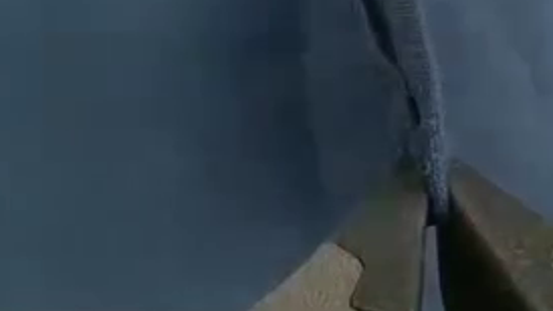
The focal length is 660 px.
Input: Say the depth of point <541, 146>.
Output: 8.1 in
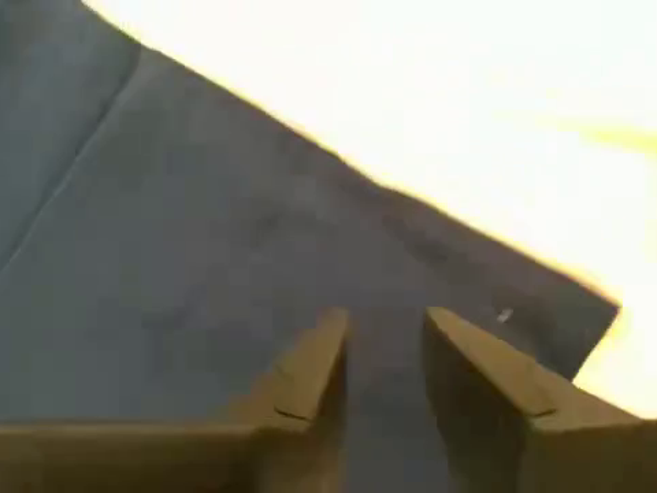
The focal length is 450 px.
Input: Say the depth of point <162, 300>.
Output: 7.6 in
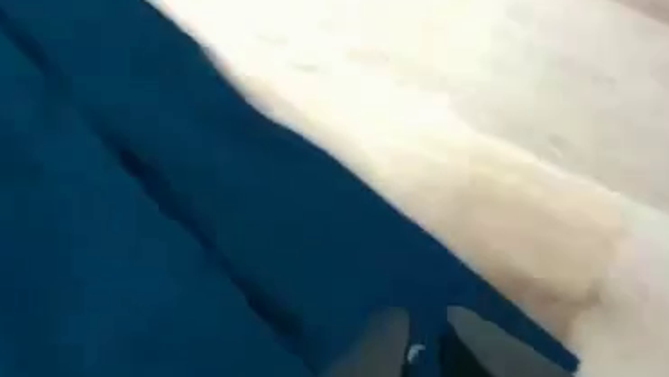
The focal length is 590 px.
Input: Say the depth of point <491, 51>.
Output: 5.1 in
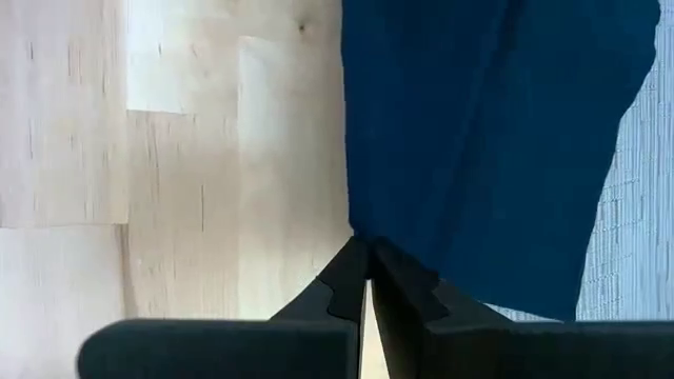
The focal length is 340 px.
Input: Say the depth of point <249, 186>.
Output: 6.3 in
